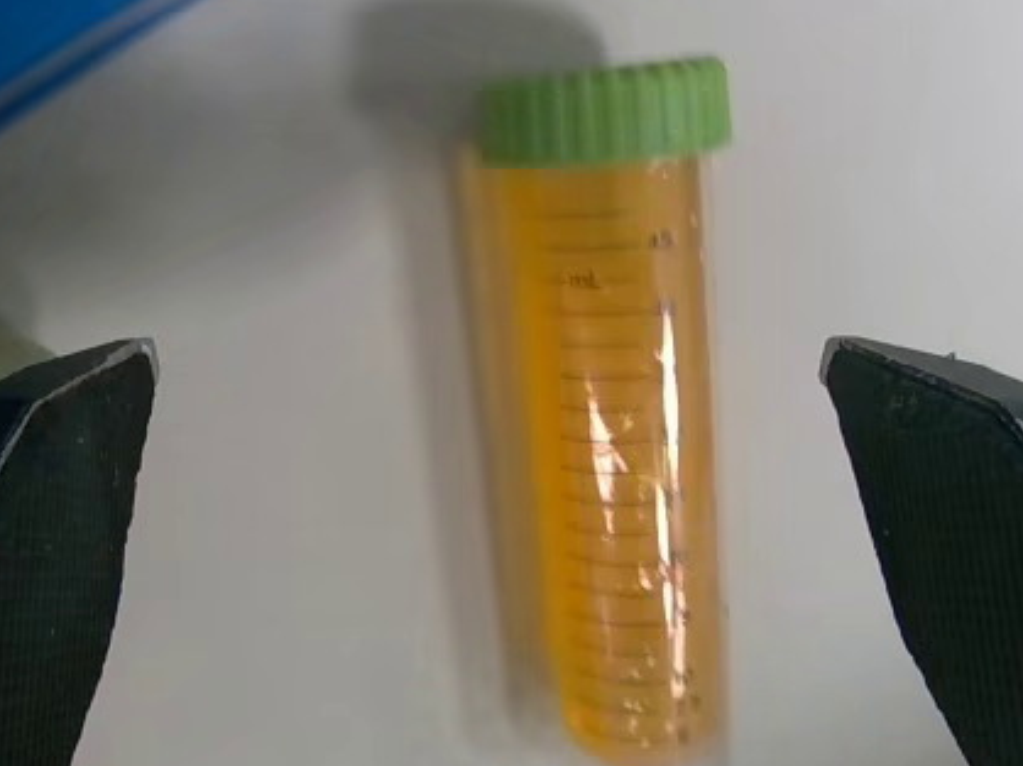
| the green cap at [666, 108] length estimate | 3.3 cm |
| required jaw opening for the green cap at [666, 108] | 1.2 cm |
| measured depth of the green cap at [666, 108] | 12.5 cm |
